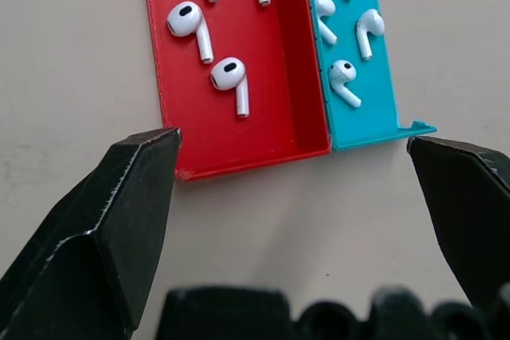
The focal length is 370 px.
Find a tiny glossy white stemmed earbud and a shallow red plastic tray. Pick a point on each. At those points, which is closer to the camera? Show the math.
Tiny glossy white stemmed earbud: pixel (186, 20), depth ≈ 17.7 cm
Shallow red plastic tray: pixel (285, 130), depth ≈ 20.3 cm
Comparison: 17.7 < 20.3
Closer: tiny glossy white stemmed earbud
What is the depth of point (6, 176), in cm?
15.1
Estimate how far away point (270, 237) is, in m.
0.192
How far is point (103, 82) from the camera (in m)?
0.171
